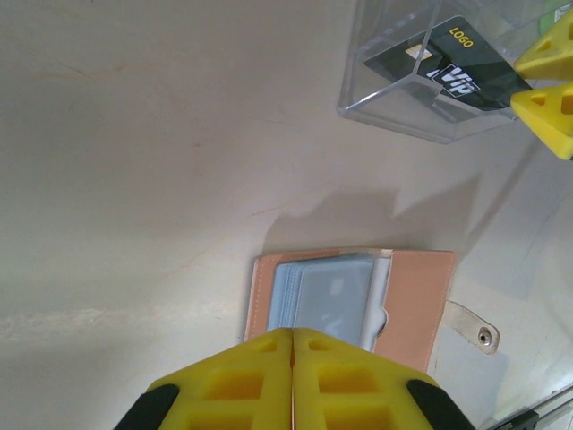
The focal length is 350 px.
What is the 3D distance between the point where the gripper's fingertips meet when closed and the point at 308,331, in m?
0.009

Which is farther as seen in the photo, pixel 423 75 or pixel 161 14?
pixel 423 75

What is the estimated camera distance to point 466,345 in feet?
1.14

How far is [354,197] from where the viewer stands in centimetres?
21.7

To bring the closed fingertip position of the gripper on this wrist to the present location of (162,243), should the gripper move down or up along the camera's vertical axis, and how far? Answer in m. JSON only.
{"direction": "up", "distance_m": 0.022}

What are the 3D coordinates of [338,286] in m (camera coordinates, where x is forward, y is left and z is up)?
(0.210, -0.031, -0.043)

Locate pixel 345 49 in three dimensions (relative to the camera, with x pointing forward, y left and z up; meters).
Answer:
(0.188, -0.031, 0.088)

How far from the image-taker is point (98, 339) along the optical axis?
155mm

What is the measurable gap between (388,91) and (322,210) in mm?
80

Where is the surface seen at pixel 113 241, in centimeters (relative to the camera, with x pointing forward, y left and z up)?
(14.9, 7.4, -1.1)

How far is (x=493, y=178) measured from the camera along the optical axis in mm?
298

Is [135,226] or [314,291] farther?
[314,291]

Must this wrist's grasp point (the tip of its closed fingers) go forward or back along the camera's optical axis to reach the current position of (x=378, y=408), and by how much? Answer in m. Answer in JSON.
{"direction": "back", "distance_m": 0.036}

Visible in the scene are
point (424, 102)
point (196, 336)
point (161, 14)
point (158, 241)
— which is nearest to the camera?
point (161, 14)

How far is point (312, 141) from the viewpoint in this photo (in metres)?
0.19

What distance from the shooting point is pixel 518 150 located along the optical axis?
1.013 feet

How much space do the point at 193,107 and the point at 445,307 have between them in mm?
238

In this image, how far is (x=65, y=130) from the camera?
0.430ft

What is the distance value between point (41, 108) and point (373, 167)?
17.1cm

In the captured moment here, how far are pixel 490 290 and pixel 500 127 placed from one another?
0.16 meters

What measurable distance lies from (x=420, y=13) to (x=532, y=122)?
0.09m

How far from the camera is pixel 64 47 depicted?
0.410 feet

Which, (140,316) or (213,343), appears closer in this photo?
(140,316)

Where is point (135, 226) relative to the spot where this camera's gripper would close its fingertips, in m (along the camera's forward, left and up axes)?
(0.059, 0.067, 0.030)

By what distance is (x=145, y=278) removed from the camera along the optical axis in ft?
0.53

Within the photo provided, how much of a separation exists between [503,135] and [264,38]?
0.753 ft

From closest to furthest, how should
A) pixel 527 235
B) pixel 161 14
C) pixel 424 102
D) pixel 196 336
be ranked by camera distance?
pixel 161 14
pixel 196 336
pixel 424 102
pixel 527 235
